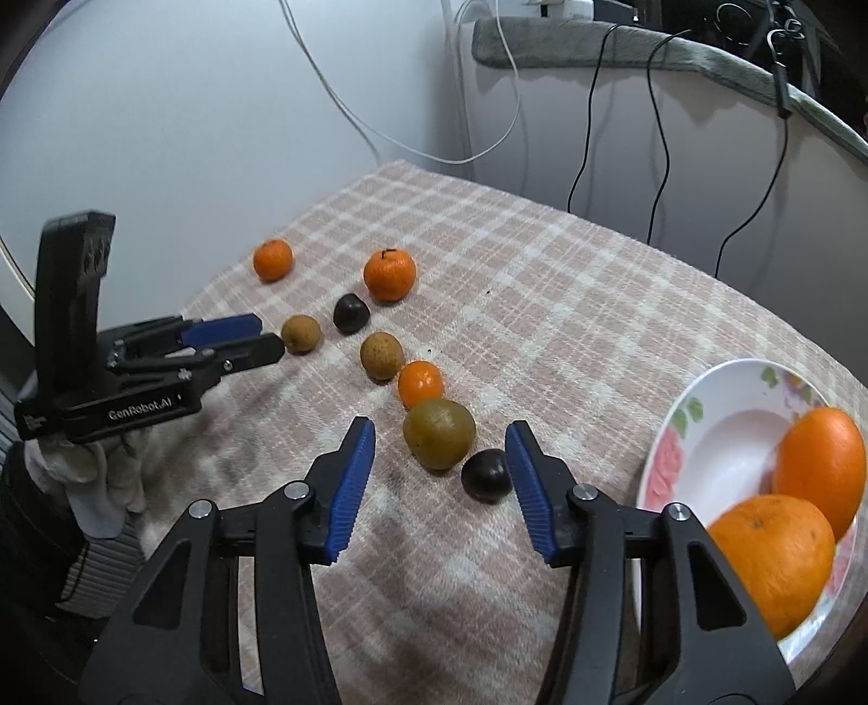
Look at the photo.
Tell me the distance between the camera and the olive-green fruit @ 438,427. Measured from the camera, the olive-green fruit @ 438,427 is 142 millimeters away.
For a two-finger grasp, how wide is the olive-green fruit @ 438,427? To fit around the olive-green fruit @ 438,427, the fingers should spread 32 millimeters.
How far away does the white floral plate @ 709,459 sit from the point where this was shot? In camera coordinates, the white floral plate @ 709,459 has a depth of 119 millimeters.
